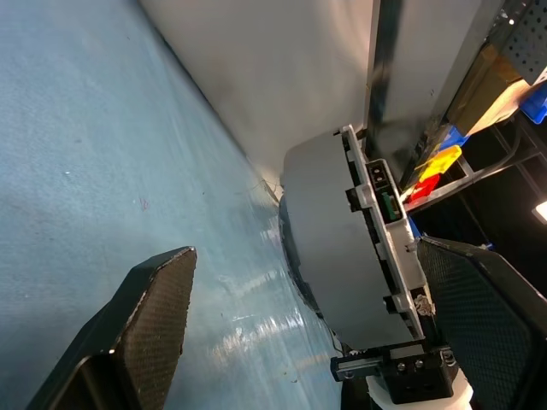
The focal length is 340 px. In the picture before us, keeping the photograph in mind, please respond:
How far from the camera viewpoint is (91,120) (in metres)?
0.189

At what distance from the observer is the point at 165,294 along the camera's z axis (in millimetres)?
79

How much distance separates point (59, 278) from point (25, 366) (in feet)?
0.106

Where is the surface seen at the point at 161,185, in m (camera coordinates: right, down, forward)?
(-0.085, -0.020, 0.246)

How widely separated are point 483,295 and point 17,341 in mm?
123

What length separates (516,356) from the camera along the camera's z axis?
0.063 m

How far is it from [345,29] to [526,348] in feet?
1.972

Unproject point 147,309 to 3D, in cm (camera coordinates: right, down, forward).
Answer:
(-2.6, 2.0, 6.8)

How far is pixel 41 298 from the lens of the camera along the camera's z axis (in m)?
0.109

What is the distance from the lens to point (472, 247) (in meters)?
0.082

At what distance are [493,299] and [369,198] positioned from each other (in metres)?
0.040

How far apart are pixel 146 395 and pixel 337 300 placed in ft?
0.190

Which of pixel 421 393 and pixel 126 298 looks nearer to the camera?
pixel 126 298

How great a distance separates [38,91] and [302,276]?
0.152 meters

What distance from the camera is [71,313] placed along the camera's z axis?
119 mm

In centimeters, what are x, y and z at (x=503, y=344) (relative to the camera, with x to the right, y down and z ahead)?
(4.5, 2.6, 6.6)

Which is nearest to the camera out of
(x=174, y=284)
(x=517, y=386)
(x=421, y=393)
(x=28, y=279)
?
(x=517, y=386)

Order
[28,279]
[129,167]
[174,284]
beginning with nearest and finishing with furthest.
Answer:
1. [174,284]
2. [28,279]
3. [129,167]

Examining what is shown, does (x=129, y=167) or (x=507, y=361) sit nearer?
(x=507, y=361)

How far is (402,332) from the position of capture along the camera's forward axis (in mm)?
107

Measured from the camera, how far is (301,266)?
0.335ft

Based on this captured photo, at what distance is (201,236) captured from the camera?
0.281m

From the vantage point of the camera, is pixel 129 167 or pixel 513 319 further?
pixel 129 167
